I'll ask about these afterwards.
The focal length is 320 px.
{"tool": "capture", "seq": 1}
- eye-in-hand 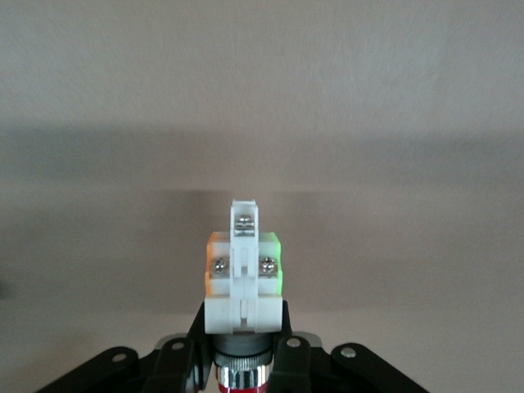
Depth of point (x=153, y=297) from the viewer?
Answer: 205 mm.
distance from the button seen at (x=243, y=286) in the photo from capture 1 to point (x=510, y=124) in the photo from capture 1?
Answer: 189 mm.
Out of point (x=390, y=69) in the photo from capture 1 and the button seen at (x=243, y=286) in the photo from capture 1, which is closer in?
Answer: The button seen at (x=243, y=286) in the photo from capture 1.
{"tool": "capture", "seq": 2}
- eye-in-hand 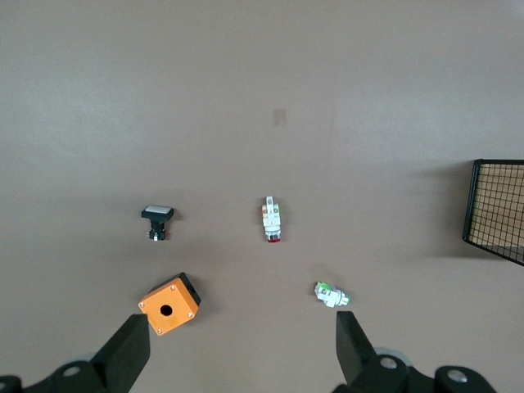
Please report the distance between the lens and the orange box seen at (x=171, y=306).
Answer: 555 mm.
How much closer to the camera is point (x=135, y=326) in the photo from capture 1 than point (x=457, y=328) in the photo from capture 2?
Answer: 416 mm.
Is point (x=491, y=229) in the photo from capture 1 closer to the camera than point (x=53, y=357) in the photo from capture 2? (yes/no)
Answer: Yes.
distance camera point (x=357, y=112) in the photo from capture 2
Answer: 568 mm.
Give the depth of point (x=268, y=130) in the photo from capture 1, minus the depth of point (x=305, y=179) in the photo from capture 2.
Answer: -404 mm.
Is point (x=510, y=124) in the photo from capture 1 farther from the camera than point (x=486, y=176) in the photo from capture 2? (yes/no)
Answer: No.
